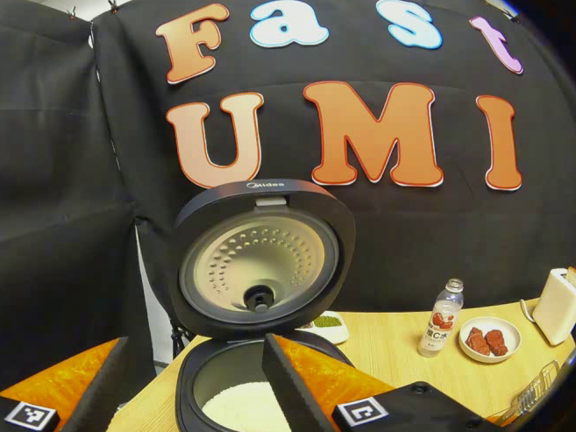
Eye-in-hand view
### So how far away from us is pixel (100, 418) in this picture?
It's roughly 6.4cm from the lens.

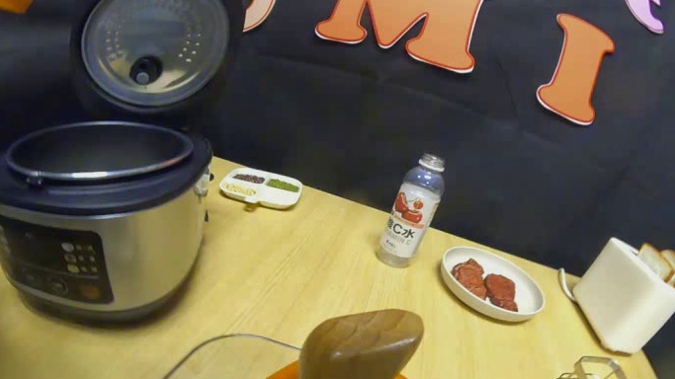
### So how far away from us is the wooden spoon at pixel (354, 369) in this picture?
It's roughly 7.3cm from the lens.

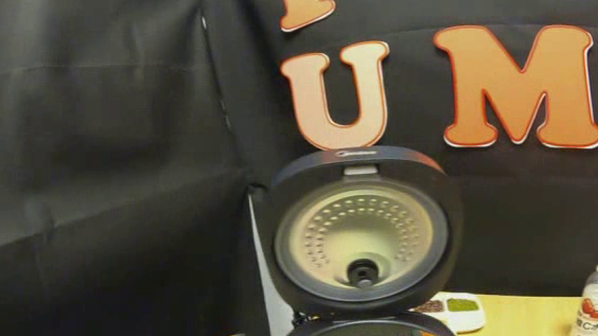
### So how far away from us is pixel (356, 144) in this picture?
It's roughly 86.4cm from the lens.

